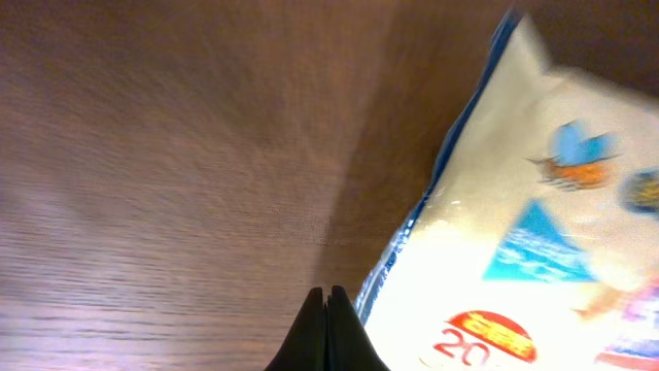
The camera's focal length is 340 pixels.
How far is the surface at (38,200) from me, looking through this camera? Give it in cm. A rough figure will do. ~13 cm
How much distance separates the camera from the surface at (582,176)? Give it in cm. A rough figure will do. ~11 cm
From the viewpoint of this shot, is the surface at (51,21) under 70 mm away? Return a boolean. false
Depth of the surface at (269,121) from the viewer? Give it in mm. ~116 mm
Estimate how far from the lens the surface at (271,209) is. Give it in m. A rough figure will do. ~0.13 m
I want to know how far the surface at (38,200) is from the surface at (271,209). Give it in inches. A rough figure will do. ~3 in
